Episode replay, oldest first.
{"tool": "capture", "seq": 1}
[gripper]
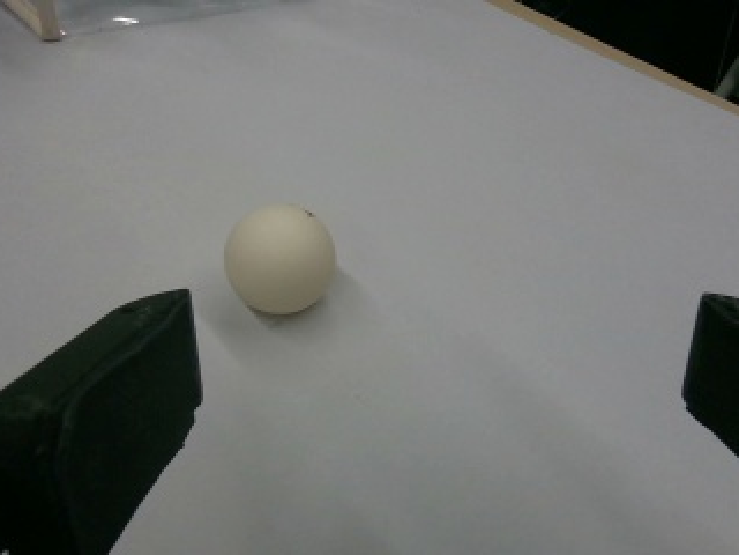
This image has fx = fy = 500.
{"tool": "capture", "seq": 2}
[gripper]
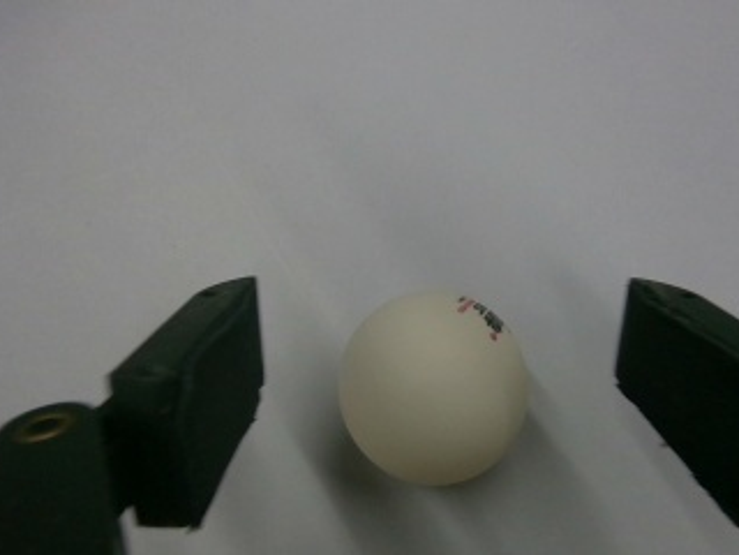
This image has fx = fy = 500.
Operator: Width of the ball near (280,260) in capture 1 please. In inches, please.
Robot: 1.5 in
